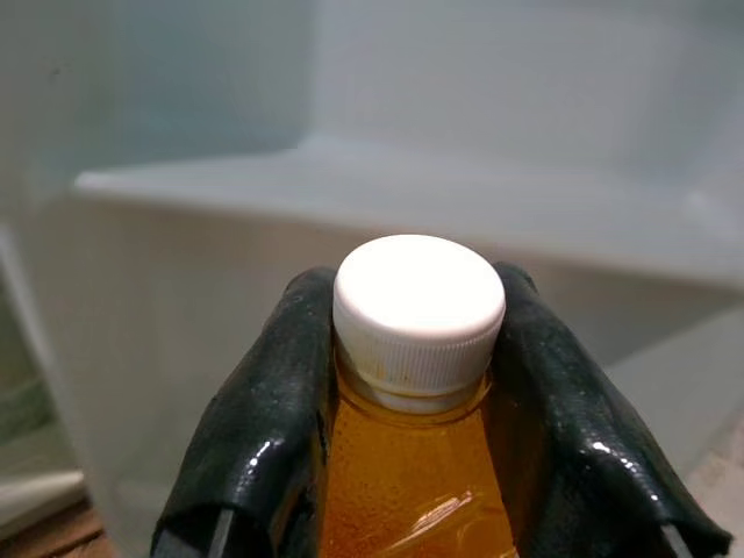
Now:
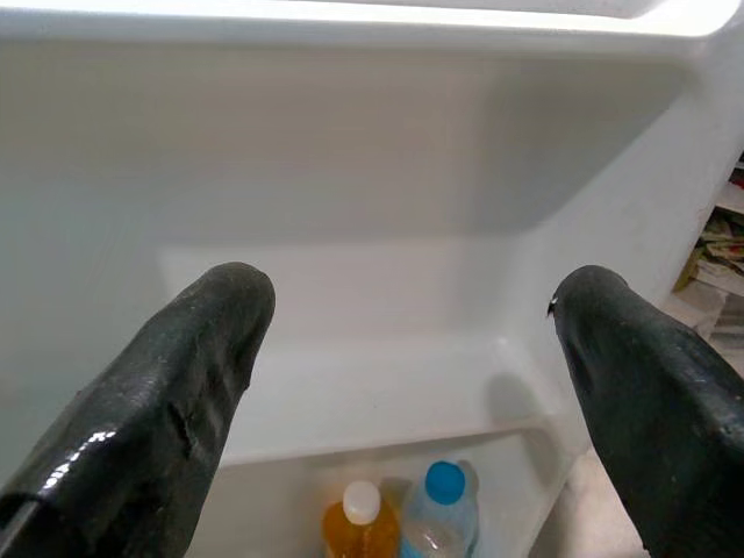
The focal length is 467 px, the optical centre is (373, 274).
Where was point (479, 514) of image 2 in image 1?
hidden
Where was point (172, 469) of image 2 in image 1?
on the gripper
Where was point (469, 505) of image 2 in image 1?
hidden
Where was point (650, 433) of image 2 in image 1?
on the gripper
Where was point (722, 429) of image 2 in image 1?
on the gripper
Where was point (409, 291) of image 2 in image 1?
[626, 50]
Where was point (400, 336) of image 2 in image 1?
[590, 128]
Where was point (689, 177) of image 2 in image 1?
out of view
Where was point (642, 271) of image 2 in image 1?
out of view
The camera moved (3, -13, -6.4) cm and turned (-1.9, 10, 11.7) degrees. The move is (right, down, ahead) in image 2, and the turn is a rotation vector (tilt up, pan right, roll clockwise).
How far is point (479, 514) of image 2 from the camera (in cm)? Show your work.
In image 1: hidden, so can't triangulate
Depth by eye ≈ 37.7 cm
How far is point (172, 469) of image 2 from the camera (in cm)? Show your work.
In image 1: it moves with the camera, so can't triangulate
Depth by eye ≈ 6.2 cm
